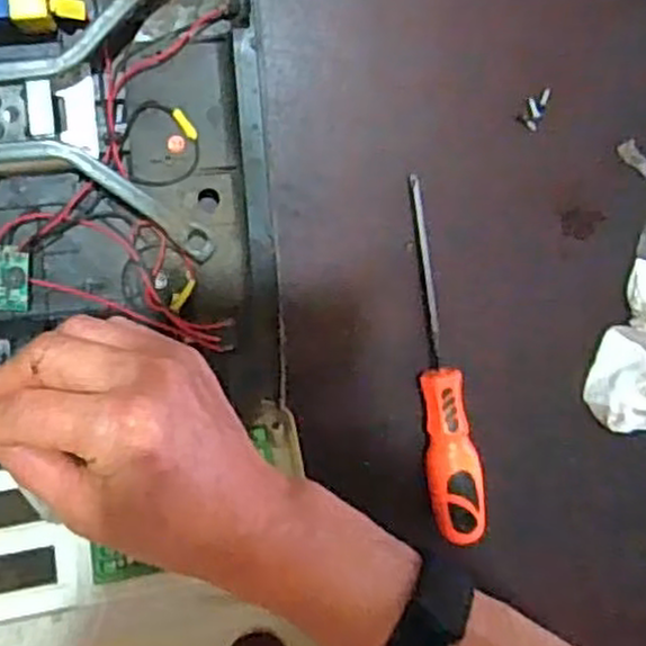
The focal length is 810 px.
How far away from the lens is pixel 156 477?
31.6cm

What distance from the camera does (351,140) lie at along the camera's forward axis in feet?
1.635

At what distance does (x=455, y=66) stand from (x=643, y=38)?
0.127 meters

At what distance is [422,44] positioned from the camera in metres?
0.494

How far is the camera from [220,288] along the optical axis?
45.5 cm

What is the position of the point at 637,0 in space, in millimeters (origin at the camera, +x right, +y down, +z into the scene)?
(200, -206, 515)

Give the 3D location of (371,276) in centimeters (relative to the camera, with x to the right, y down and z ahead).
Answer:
(3.0, -3.1, 51.9)

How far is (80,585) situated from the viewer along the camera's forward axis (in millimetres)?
472

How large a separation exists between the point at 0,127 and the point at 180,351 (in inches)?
6.17

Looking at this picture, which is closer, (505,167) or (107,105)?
(107,105)

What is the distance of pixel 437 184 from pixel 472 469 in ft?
0.578

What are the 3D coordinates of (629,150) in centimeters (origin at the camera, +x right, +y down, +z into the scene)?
(19.4, -11.1, 52.6)

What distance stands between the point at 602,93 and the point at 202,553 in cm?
37.9

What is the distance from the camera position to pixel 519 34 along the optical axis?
0.505m

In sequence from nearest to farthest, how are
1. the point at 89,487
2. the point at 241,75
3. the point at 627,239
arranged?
the point at 89,487 → the point at 241,75 → the point at 627,239

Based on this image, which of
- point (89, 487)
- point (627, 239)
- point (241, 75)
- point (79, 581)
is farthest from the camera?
point (627, 239)

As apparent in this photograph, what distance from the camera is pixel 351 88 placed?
492 millimetres

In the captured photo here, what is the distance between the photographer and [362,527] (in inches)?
14.15

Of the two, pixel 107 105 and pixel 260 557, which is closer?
pixel 260 557

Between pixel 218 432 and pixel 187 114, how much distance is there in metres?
0.185

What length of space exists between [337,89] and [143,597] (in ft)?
1.029

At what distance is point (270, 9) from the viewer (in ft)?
1.546

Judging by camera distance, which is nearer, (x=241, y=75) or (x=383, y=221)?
(x=241, y=75)
